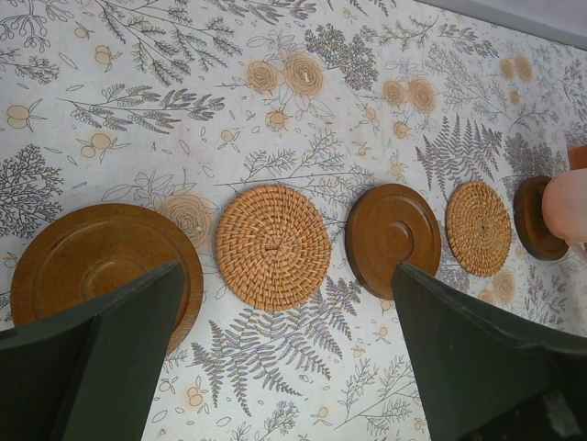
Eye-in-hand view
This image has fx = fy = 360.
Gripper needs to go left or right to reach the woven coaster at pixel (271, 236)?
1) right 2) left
2)
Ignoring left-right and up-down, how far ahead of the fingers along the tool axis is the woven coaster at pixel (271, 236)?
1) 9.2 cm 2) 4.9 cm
1)
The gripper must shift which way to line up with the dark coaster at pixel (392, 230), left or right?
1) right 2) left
1)
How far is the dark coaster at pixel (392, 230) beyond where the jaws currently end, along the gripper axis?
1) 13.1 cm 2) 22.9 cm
1)
